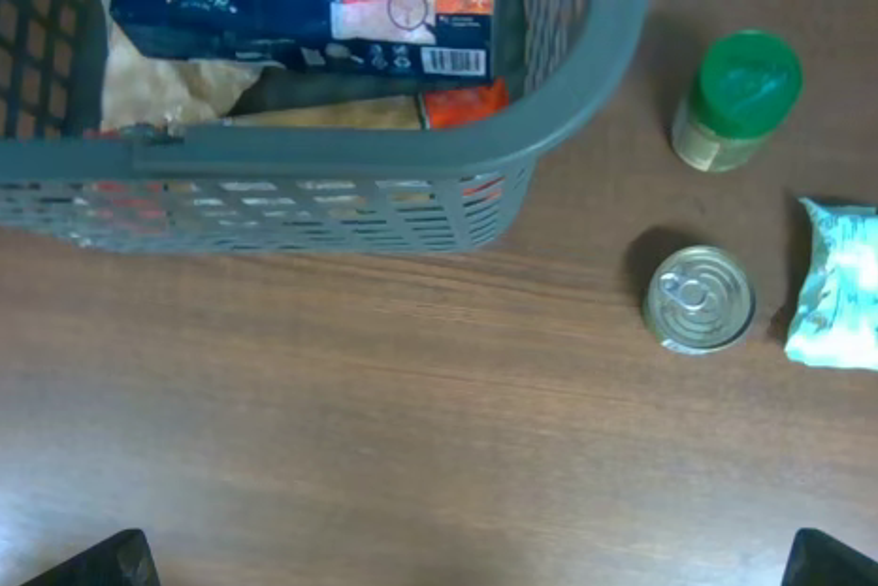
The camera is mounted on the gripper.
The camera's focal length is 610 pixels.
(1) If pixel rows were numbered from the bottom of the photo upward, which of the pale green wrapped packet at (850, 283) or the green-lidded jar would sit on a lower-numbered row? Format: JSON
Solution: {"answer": "the pale green wrapped packet"}
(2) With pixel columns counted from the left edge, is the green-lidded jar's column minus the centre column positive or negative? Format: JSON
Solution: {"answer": "positive"}
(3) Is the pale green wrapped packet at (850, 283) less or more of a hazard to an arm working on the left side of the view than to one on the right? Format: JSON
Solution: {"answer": "less"}
